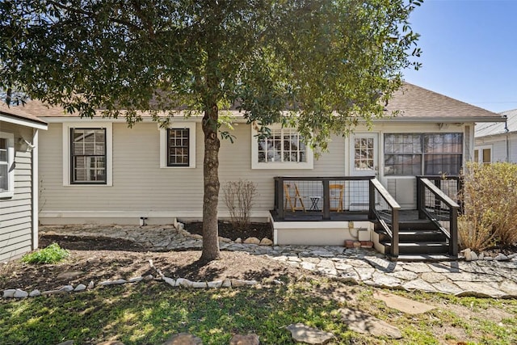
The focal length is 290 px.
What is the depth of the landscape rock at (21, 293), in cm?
385.4
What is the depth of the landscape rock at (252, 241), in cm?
683.2
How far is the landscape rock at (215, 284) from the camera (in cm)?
413.7
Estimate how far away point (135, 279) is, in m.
4.30
